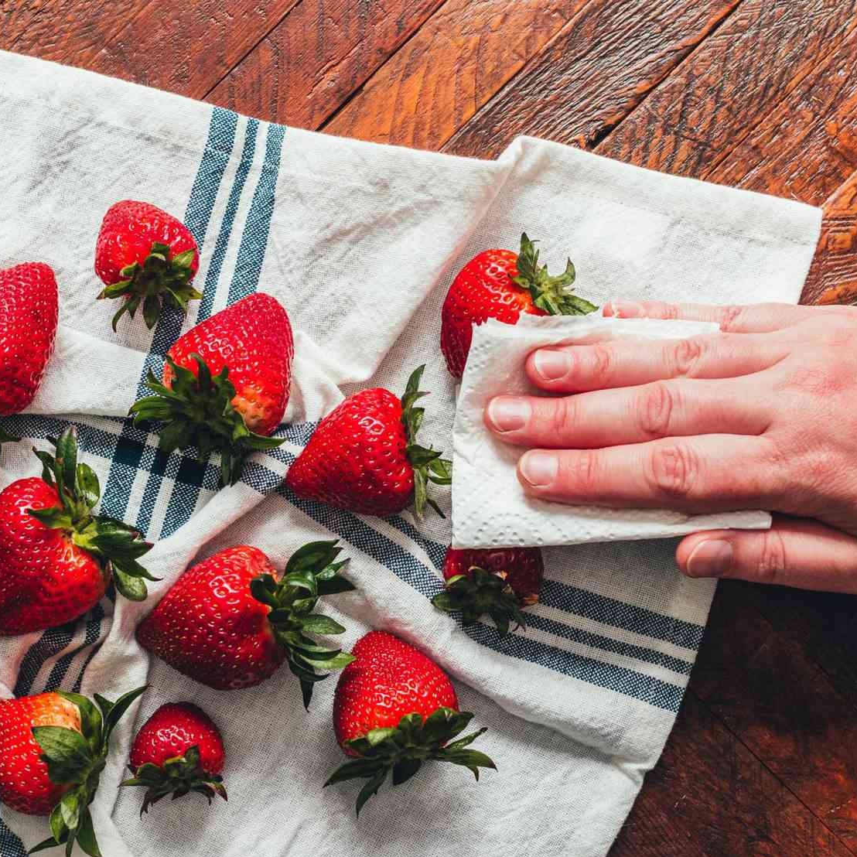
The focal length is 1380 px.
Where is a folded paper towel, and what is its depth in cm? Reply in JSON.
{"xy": [496, 459], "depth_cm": 41.9}
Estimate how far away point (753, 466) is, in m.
0.402
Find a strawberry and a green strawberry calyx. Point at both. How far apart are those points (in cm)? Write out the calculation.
Strawberry: at (248, 617), depth ≈ 41.2 cm
Green strawberry calyx: at (88, 524), depth ≈ 41.3 cm
Gap in the image plane ≈ 5.6 cm
Depth gap = 41.3 - 41.2 = 0.1 cm
Total distance = √(gap in the image plane² + depth gap²) = √(5.6² + 0.1²) = 5.6 cm
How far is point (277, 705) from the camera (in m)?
0.440
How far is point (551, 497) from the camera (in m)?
0.411
